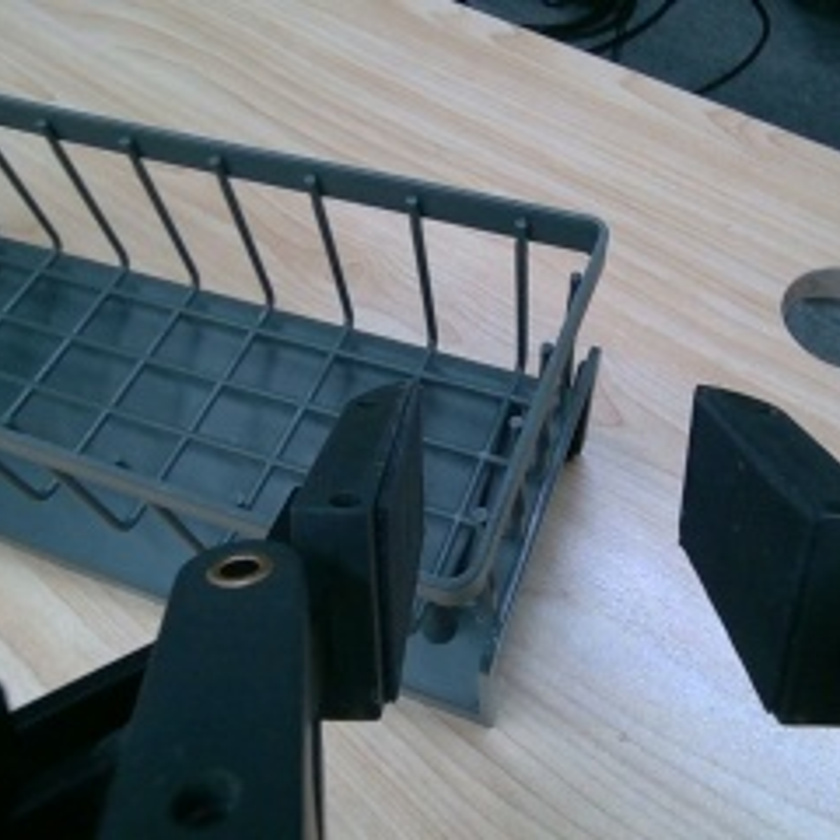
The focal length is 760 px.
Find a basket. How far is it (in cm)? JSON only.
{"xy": [82, 306], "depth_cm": 25.3}
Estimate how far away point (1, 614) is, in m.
0.234
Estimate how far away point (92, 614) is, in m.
0.233
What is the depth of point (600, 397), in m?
0.268
